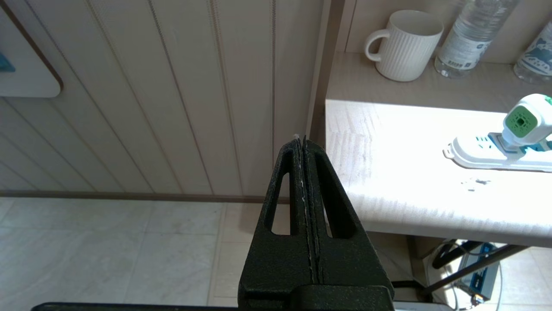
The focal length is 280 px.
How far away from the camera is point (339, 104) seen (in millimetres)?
494

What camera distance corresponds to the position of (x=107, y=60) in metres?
0.699

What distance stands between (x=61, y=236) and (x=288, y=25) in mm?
1245

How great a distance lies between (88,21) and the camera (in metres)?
0.616

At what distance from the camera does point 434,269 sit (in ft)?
3.527

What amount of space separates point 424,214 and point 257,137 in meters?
0.578

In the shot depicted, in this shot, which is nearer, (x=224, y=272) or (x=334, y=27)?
(x=334, y=27)

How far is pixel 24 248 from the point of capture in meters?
1.134

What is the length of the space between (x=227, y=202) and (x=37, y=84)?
30.42 inches

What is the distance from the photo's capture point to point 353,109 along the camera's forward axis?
0.487 metres

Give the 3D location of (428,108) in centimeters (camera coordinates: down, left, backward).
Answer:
(-9.1, -27.1, -49.4)

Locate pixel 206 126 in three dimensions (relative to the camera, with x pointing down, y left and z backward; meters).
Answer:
(-0.104, 0.215, -0.871)

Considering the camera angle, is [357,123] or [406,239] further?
[406,239]

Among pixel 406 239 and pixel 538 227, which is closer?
pixel 538 227

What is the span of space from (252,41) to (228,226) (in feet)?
2.628

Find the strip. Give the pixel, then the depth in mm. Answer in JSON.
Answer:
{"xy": [478, 153], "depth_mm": 432}

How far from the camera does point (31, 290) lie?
1036 millimetres

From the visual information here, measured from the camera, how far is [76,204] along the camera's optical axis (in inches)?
49.36
